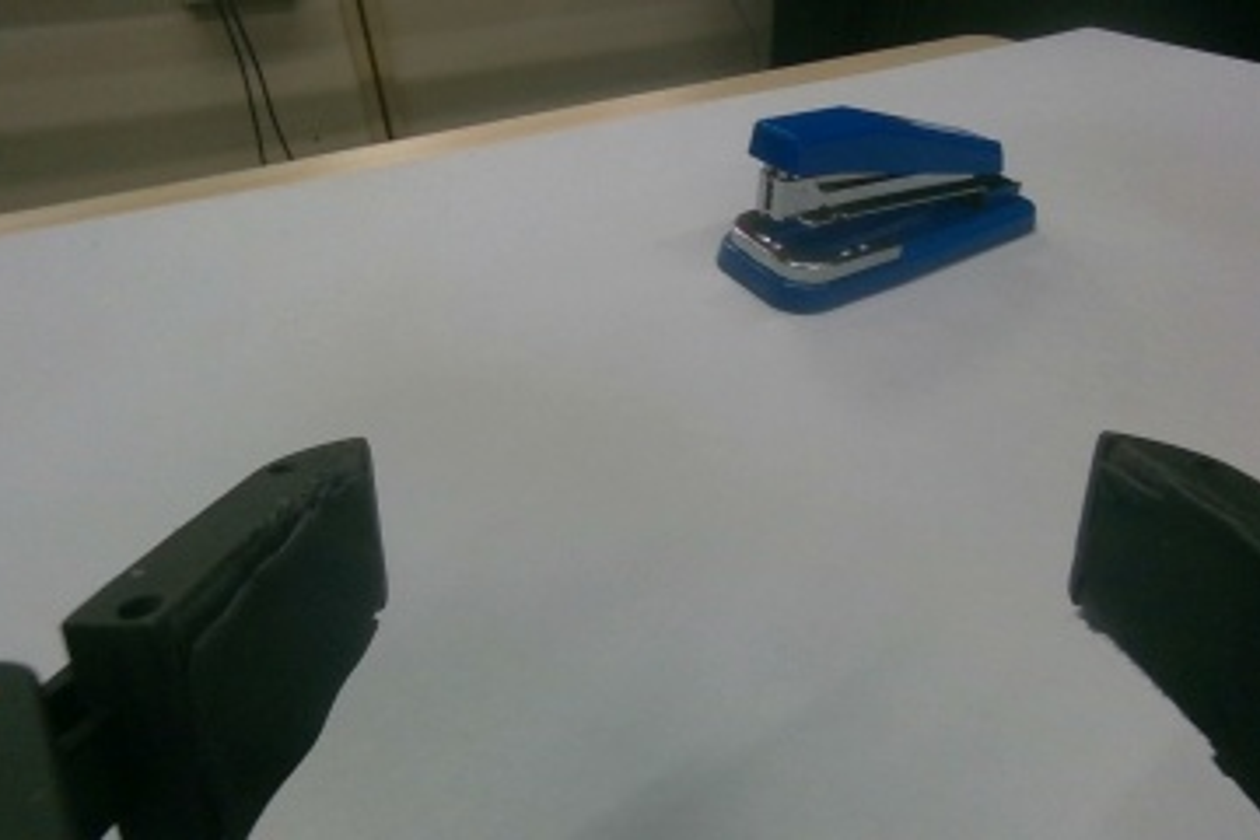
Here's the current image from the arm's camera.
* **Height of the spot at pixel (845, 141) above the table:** 5.2 cm
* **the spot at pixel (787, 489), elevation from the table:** 0.0 cm
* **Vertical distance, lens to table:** 14.2 cm
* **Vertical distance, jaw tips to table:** 6.6 cm
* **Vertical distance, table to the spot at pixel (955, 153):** 3.7 cm
